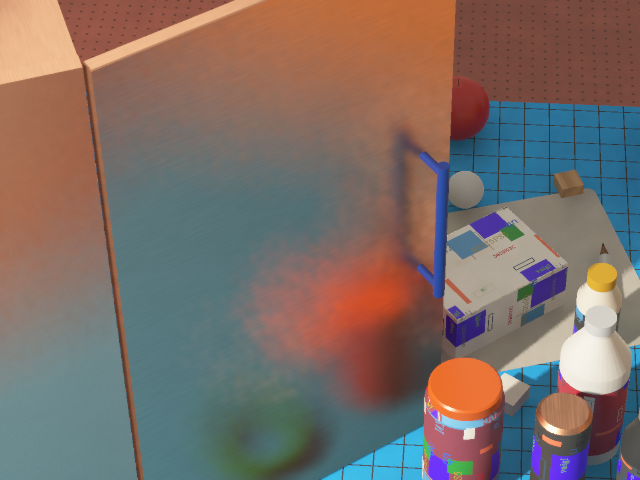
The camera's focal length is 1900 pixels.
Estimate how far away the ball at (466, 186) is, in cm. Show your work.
Real span ≈ 4.1 cm
Edges: (466, 171), (466, 207)
Span in pixels = 207 - 171 = 36 px
Distance from the camera = focal length · real span / span in pixels = 1900 · 4.1 / 36 = 216.4 cm
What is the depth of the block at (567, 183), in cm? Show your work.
Real span ≈ 3.1 cm
Edges: (555, 186), (581, 181)
Span in pixels = √((581 - 555)² + (186 - 181)²) = 26 px
Distance from the camera = focal length · real span / span in pixels = 1900 · 3.1 / 26 = 226.5 cm
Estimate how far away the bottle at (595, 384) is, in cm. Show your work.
Real span ≈ 6.7 cm
Edges: (558, 380), (627, 389)
Span in pixels = √((627 - 558)² + (389 - 380)²) = 70 px
Distance from the camera = focal length · real span / span in pixels = 1900 · 6.7 / 70 = 181.9 cm
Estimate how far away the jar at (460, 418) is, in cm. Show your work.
Real span ≈ 7.5 cm
Edges: (424, 418), (503, 420)
Span in pixels = √((503 - 424)² + (420 - 418)²) = 79 px
Distance from the camera = focal length · real span / span in pixels = 1900 · 7.5 / 79 = 180.4 cm
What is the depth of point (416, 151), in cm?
167.2
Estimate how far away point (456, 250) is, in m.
2.039
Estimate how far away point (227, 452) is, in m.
1.782
